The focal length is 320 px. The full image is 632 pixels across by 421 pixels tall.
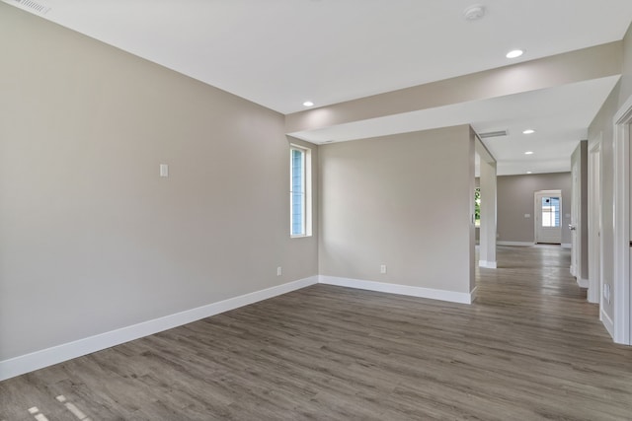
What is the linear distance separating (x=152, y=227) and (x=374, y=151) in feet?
11.5

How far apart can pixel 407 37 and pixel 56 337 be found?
3933mm

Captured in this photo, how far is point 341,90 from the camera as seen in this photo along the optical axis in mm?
3969

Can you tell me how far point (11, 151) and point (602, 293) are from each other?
19.3ft

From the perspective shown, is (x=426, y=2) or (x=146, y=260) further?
(x=146, y=260)

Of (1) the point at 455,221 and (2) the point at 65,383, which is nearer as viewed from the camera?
(2) the point at 65,383

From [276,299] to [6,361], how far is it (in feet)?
9.51

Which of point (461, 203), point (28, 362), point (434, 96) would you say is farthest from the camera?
point (461, 203)

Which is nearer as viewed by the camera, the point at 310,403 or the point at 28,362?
the point at 310,403

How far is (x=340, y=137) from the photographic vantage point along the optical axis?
518 centimetres

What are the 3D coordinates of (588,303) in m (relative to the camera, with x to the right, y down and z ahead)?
(3.82, 1.30, 4.45)

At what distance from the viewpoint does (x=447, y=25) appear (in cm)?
259

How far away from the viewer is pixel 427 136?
4742 millimetres

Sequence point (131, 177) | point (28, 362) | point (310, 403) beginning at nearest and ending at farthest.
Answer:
point (310, 403) → point (28, 362) → point (131, 177)

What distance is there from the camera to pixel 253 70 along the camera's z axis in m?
3.45

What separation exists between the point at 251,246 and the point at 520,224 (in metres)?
11.1

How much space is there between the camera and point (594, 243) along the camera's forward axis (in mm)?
4246

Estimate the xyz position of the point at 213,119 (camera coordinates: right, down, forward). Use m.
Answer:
(-1.27, -1.13, 3.93)

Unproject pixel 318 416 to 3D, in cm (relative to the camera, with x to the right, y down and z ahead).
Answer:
(2, 128, 197)

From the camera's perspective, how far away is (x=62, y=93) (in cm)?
269

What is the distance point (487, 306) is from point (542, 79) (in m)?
2.87

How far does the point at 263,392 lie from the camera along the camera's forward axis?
2.24m

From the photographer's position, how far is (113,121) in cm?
300
